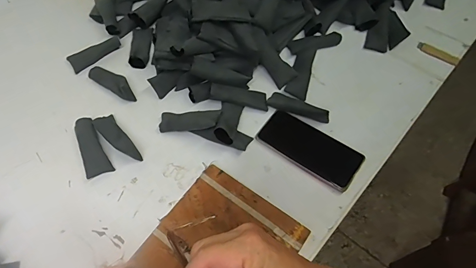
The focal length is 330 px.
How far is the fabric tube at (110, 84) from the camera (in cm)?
59.9
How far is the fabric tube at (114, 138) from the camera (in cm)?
54.0
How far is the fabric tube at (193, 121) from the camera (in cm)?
53.9
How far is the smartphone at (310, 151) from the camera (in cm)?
52.5
